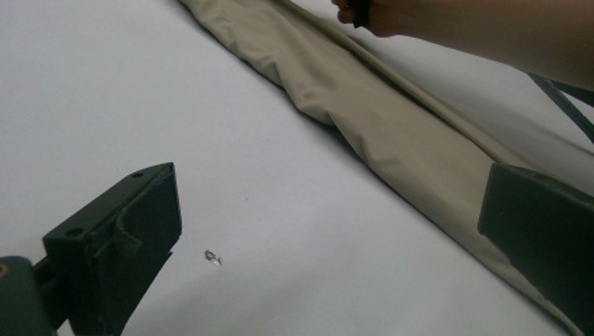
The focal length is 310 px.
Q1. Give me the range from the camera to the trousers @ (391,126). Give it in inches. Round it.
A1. 10 inches.

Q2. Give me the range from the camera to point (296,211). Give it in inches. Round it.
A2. 6 inches.

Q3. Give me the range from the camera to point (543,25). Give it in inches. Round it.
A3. 10 inches.

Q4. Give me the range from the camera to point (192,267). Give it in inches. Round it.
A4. 5 inches.

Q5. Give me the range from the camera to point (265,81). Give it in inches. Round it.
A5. 10 inches.

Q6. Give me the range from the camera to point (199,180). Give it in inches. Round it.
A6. 6 inches.

